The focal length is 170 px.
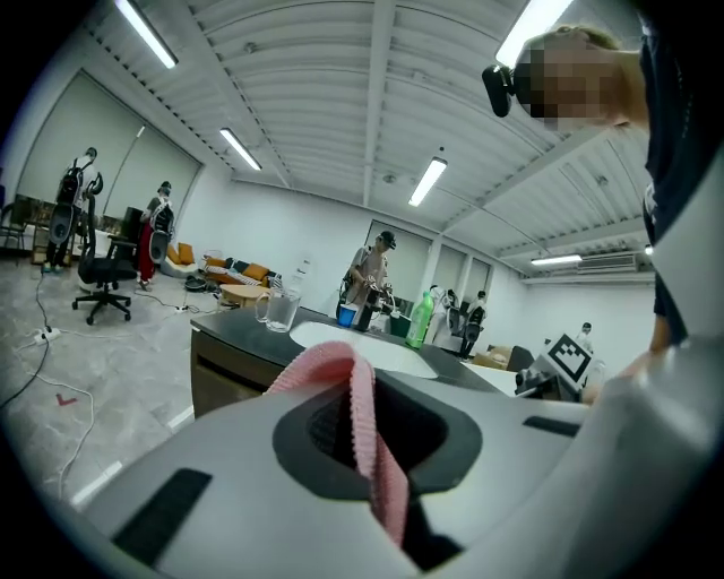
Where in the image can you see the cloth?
(353, 389)

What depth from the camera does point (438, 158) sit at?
1.589 m

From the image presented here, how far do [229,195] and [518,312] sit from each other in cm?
849.6

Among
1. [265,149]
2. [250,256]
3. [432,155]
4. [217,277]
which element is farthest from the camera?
[250,256]

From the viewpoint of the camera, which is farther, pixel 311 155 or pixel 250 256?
pixel 250 256

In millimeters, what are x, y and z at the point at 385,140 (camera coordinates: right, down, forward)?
(264, -1984, 1852)

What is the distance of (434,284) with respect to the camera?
391.3cm

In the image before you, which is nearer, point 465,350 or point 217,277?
point 217,277

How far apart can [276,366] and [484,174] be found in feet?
9.515

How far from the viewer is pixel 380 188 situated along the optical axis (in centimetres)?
303.0

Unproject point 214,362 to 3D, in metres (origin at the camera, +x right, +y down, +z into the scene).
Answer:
(-0.297, 0.144, 0.257)

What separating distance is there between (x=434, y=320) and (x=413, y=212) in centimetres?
252.6

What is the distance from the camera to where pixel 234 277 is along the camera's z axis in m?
3.065

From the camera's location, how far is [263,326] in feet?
1.272

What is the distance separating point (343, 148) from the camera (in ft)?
7.248

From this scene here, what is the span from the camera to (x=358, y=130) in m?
1.788

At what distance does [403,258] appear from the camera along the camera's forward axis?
390.9 cm

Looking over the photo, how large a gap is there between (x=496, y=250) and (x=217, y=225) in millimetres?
7157
